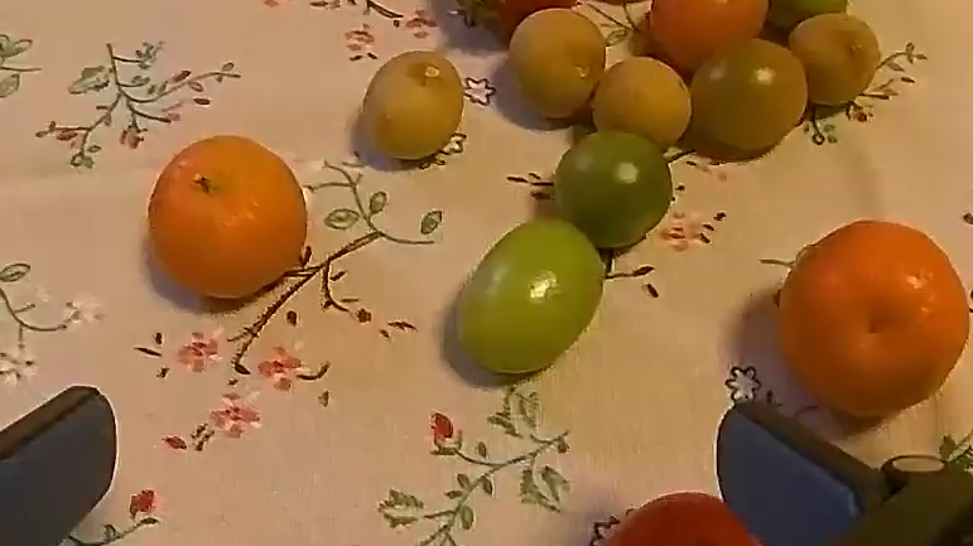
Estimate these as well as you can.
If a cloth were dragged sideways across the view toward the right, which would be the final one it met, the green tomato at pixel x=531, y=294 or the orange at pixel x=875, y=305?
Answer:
The orange.
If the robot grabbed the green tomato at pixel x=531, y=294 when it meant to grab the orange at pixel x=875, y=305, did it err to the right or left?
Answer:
Left.
